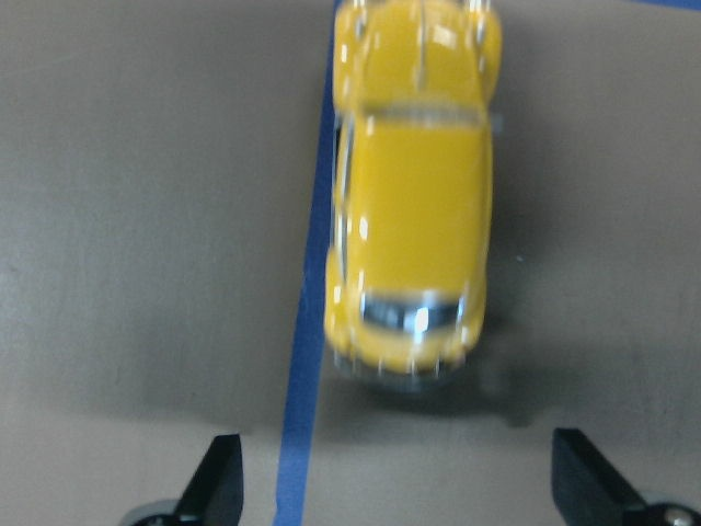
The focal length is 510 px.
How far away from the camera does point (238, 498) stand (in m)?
0.143

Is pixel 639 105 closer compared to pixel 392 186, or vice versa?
pixel 392 186

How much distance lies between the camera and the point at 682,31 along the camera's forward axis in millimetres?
166

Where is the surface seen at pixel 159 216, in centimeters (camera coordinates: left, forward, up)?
(6.5, 16.9, 1.6)

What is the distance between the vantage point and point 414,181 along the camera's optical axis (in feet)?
0.428

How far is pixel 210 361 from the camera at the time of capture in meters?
0.173

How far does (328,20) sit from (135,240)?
0.316ft

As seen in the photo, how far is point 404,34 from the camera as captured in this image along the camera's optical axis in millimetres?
133

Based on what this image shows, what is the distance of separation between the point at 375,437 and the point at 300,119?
0.110 m

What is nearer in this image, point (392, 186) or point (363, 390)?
point (392, 186)

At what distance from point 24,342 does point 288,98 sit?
12.2 centimetres

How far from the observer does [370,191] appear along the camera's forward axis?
0.433ft

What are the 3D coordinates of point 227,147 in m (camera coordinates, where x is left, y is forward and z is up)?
(0.042, 0.168, 0.039)

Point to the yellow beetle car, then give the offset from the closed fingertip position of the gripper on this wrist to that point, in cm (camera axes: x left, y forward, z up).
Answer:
[414,208], offset (-0.3, -2.9, 7.2)

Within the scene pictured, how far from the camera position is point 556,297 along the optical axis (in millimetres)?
172

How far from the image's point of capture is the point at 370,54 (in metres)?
0.135

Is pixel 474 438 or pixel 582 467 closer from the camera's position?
pixel 582 467

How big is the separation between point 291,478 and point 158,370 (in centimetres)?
5.9
